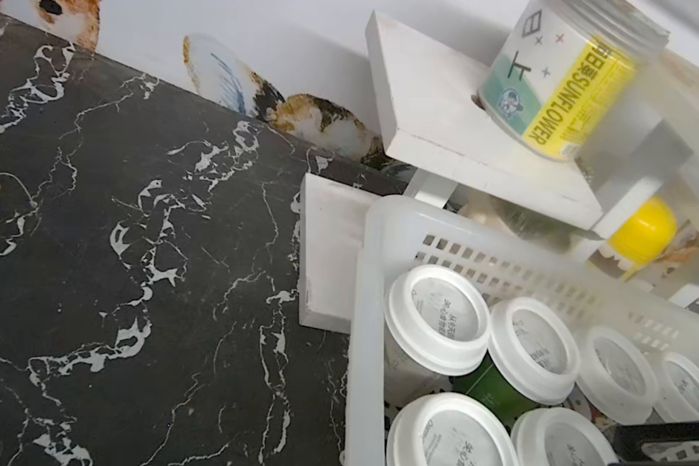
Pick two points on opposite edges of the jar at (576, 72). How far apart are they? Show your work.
Physical span ≈ 7.4 cm
Opposite edges: (514, 29), (615, 100)
Apparent span = √((615 − 514)² + (100 − 29)²) = 123 px
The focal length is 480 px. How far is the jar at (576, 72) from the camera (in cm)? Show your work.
Depth = focal length × physical span / apparent span = 480 × 7.4 / 123 = 28.9 cm
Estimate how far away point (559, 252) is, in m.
0.420
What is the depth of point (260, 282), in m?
0.357
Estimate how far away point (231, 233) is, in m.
0.375
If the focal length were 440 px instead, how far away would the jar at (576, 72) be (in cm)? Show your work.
Depth = focal length × physical span / apparent span = 440 × 7.4 / 123 = 26.5 cm
